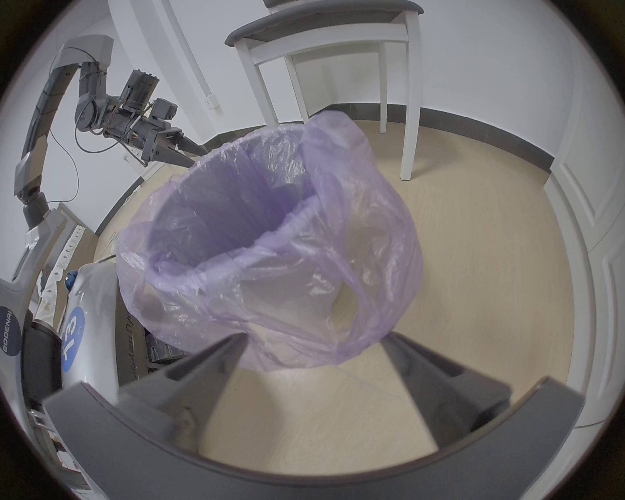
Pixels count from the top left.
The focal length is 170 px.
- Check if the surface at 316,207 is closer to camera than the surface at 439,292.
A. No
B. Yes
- B
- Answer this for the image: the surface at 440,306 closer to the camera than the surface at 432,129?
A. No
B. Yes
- B
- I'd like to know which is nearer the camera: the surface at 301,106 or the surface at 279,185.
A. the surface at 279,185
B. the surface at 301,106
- A
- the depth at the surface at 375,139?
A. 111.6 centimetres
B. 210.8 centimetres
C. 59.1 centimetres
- C
